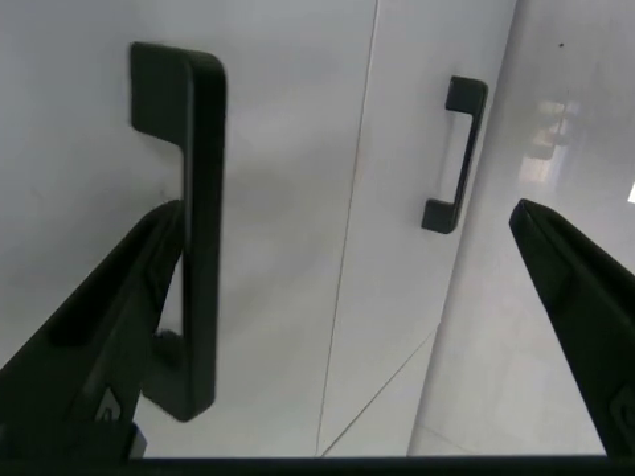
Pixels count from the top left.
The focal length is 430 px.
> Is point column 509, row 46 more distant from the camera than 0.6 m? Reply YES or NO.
NO.
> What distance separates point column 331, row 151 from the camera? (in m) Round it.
Close to 0.22 m.
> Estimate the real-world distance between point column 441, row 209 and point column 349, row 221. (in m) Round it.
Best guess: 0.13 m.
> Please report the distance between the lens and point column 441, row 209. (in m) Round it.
The depth is 0.36 m.
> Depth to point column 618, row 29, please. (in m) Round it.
Roughly 0.39 m from the viewpoint.
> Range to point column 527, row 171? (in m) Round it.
I'd say 0.45 m.
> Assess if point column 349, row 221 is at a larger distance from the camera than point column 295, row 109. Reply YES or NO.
YES.
